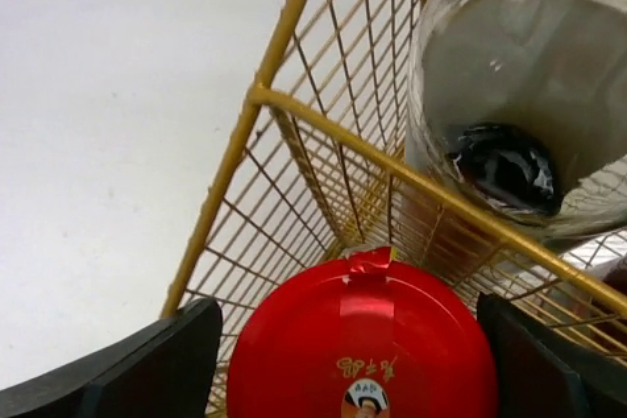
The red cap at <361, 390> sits 1.3 inches from the gripper's fingertips.
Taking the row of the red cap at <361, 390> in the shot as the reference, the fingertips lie above it.
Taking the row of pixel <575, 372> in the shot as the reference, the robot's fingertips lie above it.
